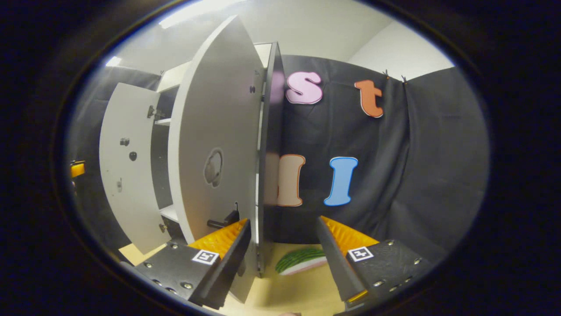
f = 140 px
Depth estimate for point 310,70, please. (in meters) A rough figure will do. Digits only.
0.60

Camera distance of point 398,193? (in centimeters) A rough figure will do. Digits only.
64

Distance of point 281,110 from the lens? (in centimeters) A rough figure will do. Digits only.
56

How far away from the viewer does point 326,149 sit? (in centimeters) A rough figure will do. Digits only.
67

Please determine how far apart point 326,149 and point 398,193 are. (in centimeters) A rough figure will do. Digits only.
60

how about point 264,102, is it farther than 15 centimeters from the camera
yes

